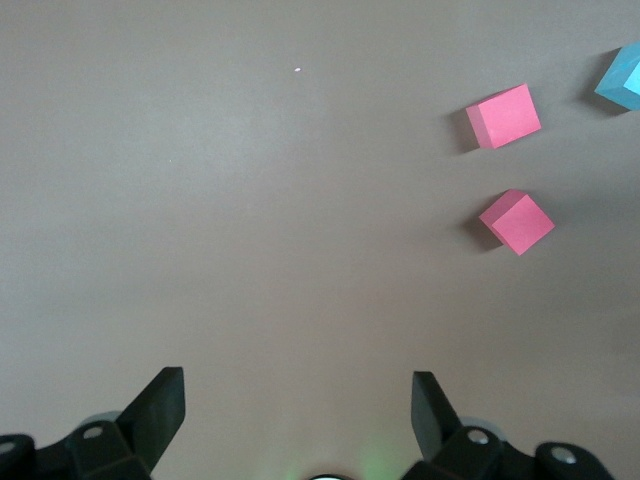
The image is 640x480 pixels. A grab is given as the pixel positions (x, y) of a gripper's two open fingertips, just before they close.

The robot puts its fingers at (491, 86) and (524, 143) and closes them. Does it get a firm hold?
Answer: Yes

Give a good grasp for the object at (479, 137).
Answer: [[486, 91], [513, 144]]

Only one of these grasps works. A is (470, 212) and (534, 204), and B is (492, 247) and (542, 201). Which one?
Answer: B

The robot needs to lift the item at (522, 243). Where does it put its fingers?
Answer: [[503, 250], [527, 189]]

